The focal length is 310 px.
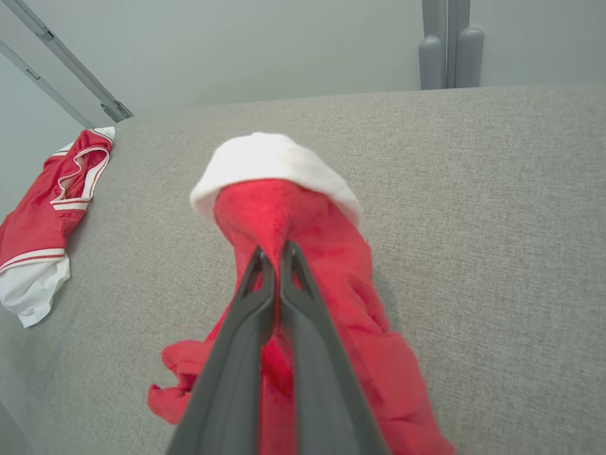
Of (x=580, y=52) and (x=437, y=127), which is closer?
(x=437, y=127)

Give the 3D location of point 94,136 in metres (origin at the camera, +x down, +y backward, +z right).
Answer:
(-0.152, -0.479, -0.347)

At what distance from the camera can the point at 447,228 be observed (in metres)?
0.23

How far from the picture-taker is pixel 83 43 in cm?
76.6

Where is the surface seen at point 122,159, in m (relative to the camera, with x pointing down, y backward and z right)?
(-0.107, -0.457, -0.282)

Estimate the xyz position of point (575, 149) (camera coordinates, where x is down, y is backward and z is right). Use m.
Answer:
(-0.056, -0.240, 0.195)

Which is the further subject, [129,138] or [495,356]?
[129,138]

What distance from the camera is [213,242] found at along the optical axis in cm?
29.8

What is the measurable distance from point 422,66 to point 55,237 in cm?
66.6

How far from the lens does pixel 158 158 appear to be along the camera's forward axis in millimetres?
419

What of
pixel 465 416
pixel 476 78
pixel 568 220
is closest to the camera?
pixel 465 416

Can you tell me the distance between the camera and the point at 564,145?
245 mm

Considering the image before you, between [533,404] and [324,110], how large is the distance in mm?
311

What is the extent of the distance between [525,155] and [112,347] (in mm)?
389

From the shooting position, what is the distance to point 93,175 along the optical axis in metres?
0.45

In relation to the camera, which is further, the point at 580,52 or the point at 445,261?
the point at 580,52

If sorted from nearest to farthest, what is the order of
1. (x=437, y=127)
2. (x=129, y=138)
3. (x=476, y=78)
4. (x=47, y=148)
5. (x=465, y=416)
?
(x=465, y=416) → (x=437, y=127) → (x=129, y=138) → (x=476, y=78) → (x=47, y=148)

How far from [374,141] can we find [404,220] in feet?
0.32

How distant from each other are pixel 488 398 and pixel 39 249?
468mm

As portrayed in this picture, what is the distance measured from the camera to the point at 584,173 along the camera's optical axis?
22.8 centimetres

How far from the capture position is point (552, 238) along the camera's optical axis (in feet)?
0.69

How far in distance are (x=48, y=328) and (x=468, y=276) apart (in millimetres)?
427

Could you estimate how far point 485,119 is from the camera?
0.28m
